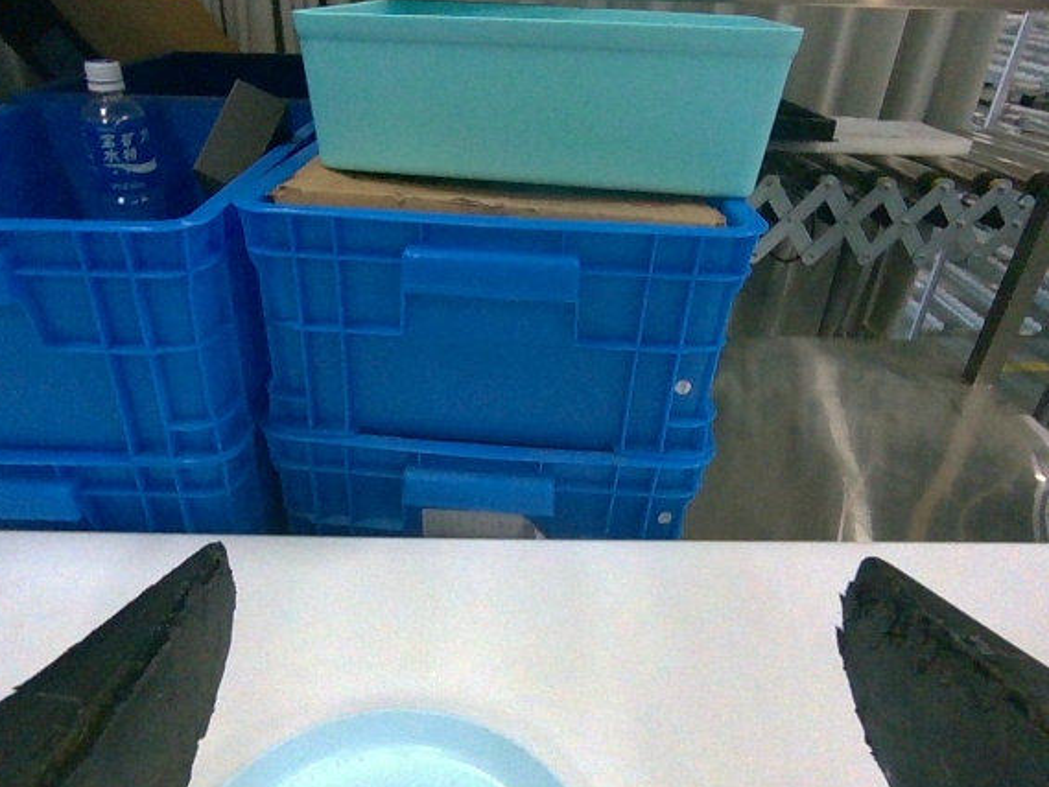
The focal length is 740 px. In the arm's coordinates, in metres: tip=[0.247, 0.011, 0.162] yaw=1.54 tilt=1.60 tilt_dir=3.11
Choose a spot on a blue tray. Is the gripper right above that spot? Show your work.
Blue tray: at (393, 786)
Going straight down, the gripper lands: below the picture
Gap right in the picture ≈ -0.045 m
Gap up in the picture ≈ 0.140 m
Picture right, in the arm's axes = (cos(yaw), sin(yaw)) = (cos(1.54), sin(1.54)) = (0.031, 1.000)
Picture up, in the arm's axes = (-sin(yaw), cos(yaw)) = (-1.000, 0.031)
Move = gap right * picture right + gap up * picture up = -0.045 * (0.031, 1.000) + 0.140 * (-1.000, 0.031) = (-0.141, -0.041) m
New position = tip + move = (0.247, 0.011) + (-0.141, -0.041) = (0.106, -0.030) m
Distance to move = sqrt((-0.141)^2 + (-0.041)^2) = 0.147 m
Lined up (within 0.02 m)? 0.147 >= 0.02, so no
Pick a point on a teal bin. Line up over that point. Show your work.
Teal bin: at (542, 87)
Going straight down, the gripper lands: below the picture
Gap right in the picture ≈ 0.028 m
Gap up in the picture ≈ 0.429 m
Picture right, in the arm's axes = (cos(yaw), sin(yaw)) = (cos(1.54), sin(1.54)) = (0.031, 1.000)
Picture up, in the arm's axes = (-sin(yaw), cos(yaw)) = (-1.000, 0.031)
Move = gap right * picture right + gap up * picture up = 0.028 * (0.031, 1.000) + 0.429 * (-1.000, 0.031) = (-0.428, 0.041) m
New position = tip + move = (0.247, 0.011) + (-0.428, 0.041) = (-0.181, 0.052) m
Distance to move = sqrt((-0.428)^2 + 0.041^2) = 0.430 m
Lined up already (within 0.02 m)? 0.430 >= 0.02, so no
